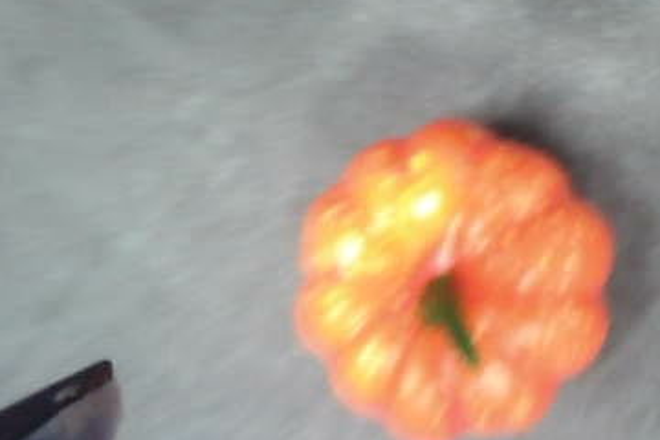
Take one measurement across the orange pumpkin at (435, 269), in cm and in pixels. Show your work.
Physical size ~ 7.6 cm
Endpoints: (340, 182), (560, 384)
Size in the image = sqrt((560 - 340)**2 + (384 - 182)**2) = 299 px
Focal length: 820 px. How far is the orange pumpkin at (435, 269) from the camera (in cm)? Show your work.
Depth = focal length * physical size / size in the image = 820 * 7.6 / 299 = 20.8 cm
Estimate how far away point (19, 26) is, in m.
0.282
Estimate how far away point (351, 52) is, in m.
0.264
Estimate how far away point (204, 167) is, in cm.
26.8
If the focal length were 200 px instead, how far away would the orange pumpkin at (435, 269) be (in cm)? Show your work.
Depth = focal length * physical size / size in the image = 200 * 7.6 / 299 = 5.1 cm
